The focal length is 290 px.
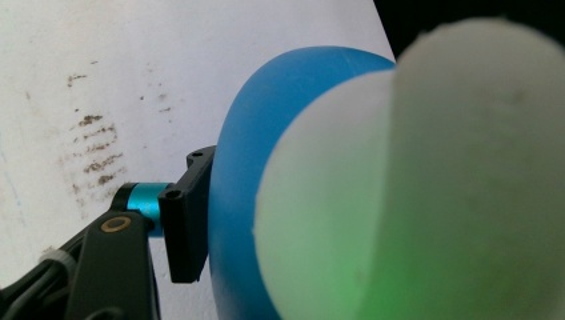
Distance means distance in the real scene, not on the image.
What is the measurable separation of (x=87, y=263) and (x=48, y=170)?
0.19 m

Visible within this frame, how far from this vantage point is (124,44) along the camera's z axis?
21.8cm

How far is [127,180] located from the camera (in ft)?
0.68

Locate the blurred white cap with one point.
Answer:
(427,200)

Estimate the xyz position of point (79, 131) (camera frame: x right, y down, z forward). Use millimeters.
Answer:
(-148, -21, 209)

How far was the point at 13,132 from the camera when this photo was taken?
205 millimetres

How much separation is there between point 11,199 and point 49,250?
45 mm

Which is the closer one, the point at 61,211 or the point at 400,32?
the point at 61,211

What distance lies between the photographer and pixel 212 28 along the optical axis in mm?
225

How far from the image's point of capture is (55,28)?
0.21 m

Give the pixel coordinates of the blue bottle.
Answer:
[267, 134]

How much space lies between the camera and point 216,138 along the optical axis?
0.22 meters

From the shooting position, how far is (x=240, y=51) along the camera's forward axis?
0.23 m

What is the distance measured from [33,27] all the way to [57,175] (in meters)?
0.11

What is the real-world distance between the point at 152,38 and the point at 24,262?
18.2 centimetres

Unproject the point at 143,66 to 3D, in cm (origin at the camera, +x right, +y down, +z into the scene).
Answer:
(-10.5, -7.1, 21.7)

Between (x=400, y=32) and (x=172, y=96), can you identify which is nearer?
(x=172, y=96)

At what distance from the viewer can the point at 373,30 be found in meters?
0.24
